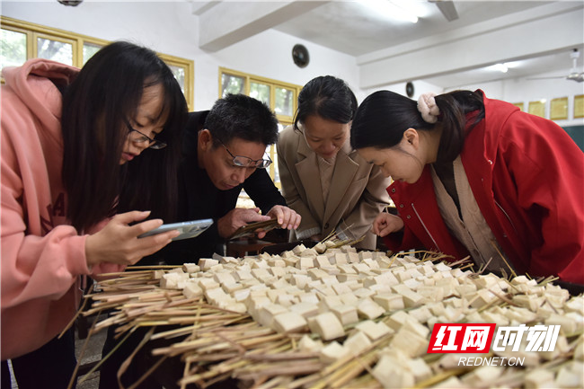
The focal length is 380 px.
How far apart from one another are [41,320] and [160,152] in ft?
2.28

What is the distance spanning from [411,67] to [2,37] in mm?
7153

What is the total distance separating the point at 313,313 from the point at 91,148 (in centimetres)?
83

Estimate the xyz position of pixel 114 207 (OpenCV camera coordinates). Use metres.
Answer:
(-0.67, 0.05, 1.42)

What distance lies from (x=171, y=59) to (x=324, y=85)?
4565mm

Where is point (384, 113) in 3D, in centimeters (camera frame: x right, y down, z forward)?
(37, -32, 150)

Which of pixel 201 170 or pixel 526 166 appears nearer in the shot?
pixel 526 166

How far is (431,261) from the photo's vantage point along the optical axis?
148cm

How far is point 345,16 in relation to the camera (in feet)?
21.8

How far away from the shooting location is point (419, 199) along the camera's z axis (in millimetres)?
1716

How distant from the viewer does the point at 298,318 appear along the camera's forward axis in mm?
813

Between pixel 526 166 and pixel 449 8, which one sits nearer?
pixel 526 166

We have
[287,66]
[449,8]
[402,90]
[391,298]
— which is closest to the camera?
[391,298]

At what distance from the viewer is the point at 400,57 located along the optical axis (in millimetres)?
8367

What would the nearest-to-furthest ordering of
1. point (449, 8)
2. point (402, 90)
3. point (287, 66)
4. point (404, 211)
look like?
point (404, 211) → point (449, 8) → point (287, 66) → point (402, 90)

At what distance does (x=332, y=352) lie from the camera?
2.26ft

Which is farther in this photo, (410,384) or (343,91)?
(343,91)

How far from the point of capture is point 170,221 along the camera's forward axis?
1.55 meters

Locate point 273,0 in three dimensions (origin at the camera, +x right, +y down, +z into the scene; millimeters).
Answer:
(-241, -2537, 4922)

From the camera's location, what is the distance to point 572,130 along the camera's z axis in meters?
10.5

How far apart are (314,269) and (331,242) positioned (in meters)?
0.60

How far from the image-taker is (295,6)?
4.82m

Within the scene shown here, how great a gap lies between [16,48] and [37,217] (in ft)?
16.0
